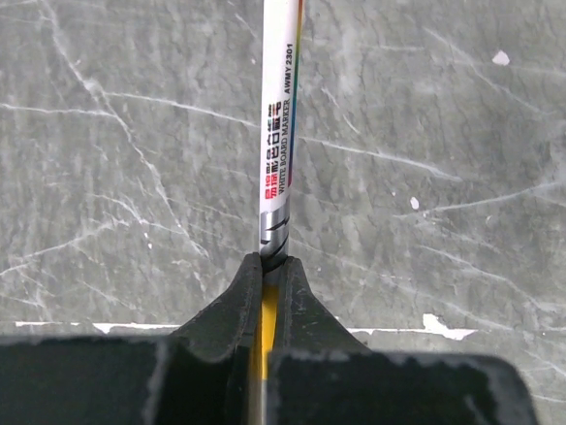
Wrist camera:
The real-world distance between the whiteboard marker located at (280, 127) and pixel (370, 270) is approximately 19 centimetres.
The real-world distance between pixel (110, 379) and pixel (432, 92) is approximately 29 centimetres.
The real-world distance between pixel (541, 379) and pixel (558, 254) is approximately 8 centimetres.
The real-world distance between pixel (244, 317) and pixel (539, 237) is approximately 23 centimetres.
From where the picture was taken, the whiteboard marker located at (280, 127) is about 13 centimetres away.
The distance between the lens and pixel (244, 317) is 9 centimetres.
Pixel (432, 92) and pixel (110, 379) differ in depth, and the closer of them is pixel (110, 379).
